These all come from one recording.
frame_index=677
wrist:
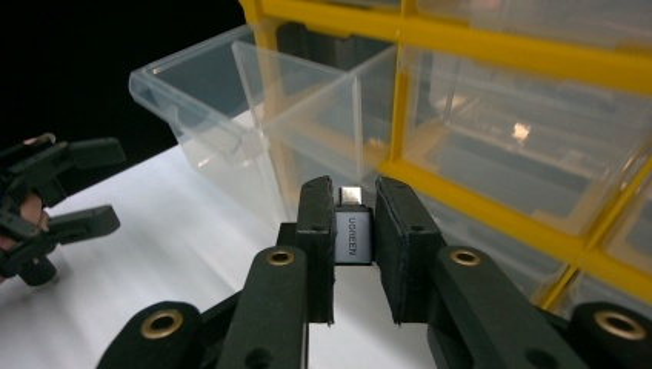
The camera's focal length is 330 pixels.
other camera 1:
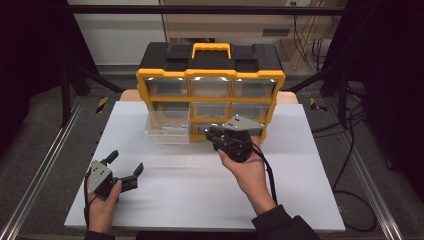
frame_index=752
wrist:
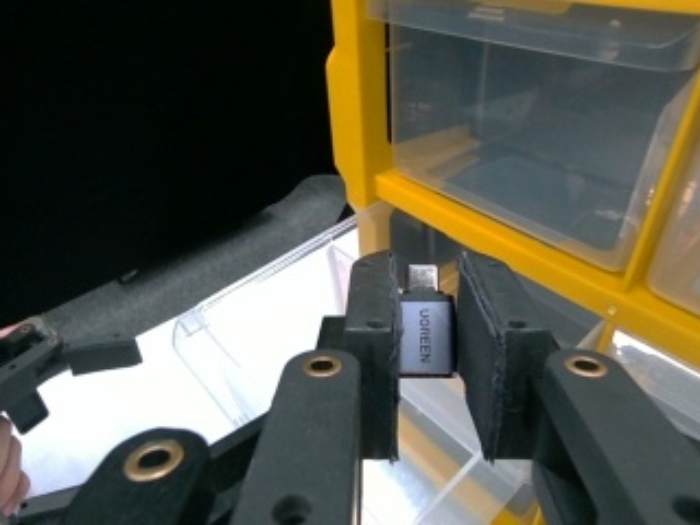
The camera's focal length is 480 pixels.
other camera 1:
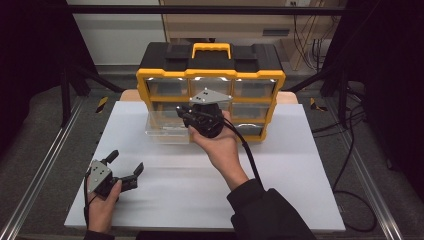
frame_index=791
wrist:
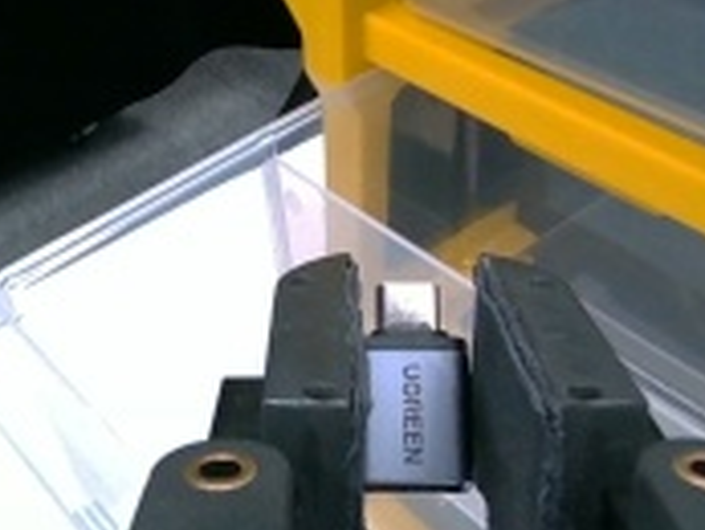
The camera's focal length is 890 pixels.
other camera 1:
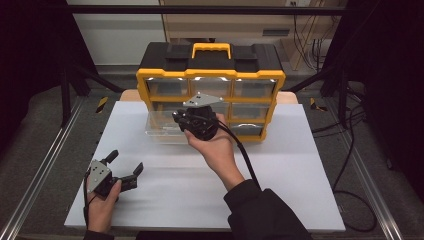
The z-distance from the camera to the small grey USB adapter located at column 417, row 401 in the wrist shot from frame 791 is 93 mm.
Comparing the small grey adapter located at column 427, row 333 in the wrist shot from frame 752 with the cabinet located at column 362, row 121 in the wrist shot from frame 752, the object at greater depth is the cabinet.
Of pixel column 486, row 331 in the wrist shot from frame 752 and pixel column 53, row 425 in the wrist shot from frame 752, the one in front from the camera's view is pixel column 486, row 331 in the wrist shot from frame 752.
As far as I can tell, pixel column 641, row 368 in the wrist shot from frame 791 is 196 mm from the camera.
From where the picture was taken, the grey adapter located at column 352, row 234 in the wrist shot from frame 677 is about 90 mm away.
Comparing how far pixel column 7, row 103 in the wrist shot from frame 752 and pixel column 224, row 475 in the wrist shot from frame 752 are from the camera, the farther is pixel column 7, row 103 in the wrist shot from frame 752.
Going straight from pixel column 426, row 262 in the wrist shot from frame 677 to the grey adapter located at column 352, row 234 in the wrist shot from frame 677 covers 22 mm.
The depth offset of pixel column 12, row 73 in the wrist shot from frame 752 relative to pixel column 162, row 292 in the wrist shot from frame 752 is -343 mm.
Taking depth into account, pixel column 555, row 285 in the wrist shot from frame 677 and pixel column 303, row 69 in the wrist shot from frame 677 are 195 mm apart.
